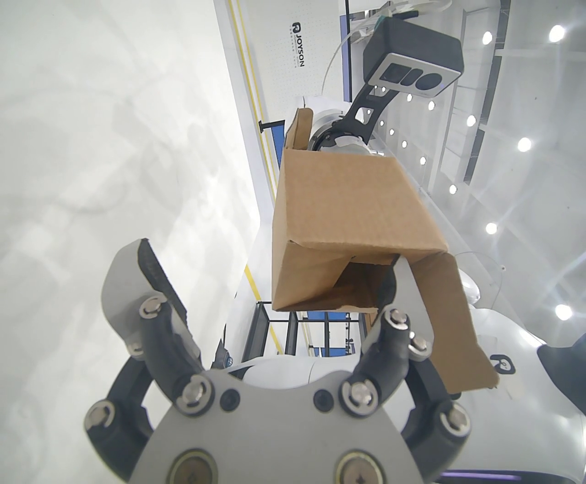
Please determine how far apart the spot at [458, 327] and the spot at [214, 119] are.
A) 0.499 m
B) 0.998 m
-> A)
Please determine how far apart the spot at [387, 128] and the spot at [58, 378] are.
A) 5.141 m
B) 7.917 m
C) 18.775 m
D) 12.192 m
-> B)
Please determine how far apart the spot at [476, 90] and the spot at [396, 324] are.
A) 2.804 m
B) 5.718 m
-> B)
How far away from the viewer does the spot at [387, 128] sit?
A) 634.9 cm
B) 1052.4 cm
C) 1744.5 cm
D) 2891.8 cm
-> A)
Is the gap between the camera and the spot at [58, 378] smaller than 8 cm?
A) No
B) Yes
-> A)
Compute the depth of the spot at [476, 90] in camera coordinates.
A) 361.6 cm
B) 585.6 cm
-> A)
